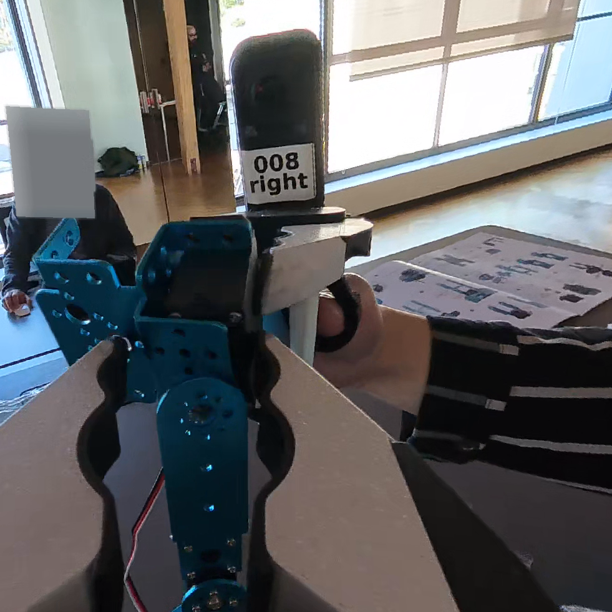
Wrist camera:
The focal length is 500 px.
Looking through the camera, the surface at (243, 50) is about 26.3 centimeters away.
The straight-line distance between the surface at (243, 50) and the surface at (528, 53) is 586.8 centimeters.
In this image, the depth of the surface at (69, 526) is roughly 6.6 centimeters.
